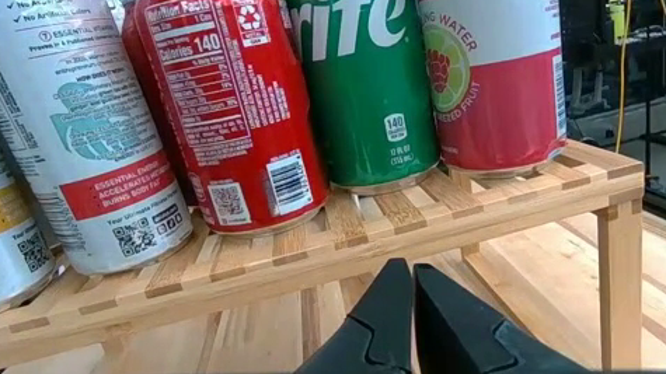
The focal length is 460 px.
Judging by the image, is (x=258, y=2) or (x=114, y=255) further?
(x=114, y=255)

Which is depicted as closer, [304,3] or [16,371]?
[304,3]

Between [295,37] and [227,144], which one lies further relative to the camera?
[295,37]

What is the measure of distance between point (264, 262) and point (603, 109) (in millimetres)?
3838

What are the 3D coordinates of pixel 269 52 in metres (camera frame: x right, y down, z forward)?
(-0.026, -0.057, 0.198)

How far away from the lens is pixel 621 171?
0.202 m

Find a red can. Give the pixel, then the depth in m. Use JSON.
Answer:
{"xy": [222, 88], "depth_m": 0.194}

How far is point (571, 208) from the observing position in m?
0.203

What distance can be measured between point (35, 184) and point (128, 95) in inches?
2.13

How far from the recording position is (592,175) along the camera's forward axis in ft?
0.662

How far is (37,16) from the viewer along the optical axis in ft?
0.598

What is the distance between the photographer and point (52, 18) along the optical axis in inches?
7.25

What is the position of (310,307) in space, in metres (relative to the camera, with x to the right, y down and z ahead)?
(-0.023, 0.129, 0.487)

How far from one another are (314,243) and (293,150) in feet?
0.142

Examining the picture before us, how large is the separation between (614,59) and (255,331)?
2518mm

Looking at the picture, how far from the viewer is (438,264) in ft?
1.579

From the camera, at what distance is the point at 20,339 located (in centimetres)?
19.4

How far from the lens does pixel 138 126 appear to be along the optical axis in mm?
211
